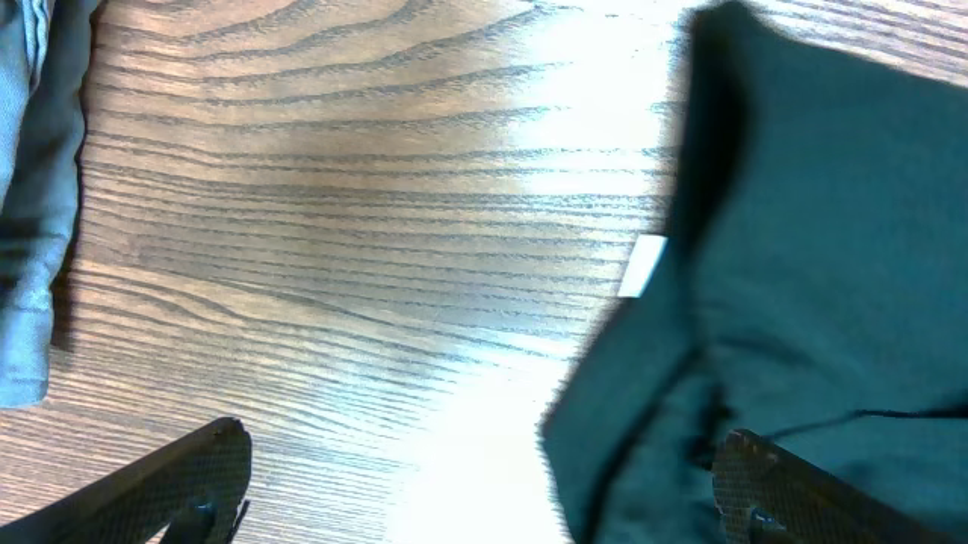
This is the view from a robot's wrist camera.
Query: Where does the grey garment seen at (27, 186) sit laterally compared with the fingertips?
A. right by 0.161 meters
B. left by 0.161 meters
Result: B
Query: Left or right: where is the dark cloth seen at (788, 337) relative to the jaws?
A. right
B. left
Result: A
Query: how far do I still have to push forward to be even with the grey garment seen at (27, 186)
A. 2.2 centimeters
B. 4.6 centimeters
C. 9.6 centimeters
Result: C
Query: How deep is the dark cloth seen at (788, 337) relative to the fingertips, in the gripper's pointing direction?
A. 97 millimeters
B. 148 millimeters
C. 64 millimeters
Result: A
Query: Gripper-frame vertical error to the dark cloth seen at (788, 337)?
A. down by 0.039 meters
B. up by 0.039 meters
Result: A
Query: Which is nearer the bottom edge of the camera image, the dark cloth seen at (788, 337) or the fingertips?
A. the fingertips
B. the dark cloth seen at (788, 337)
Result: A
